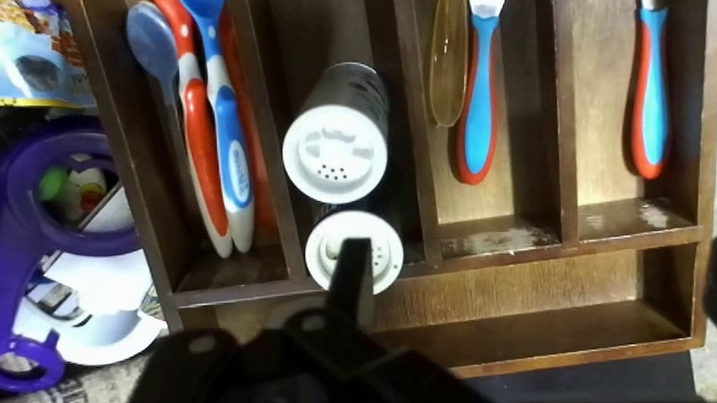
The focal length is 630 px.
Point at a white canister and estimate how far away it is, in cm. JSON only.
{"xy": [335, 138], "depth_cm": 24.1}
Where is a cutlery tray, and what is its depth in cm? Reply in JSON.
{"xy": [551, 281], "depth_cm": 37.4}
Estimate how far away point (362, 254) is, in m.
0.146
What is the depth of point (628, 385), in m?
0.399
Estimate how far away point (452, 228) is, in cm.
34.7
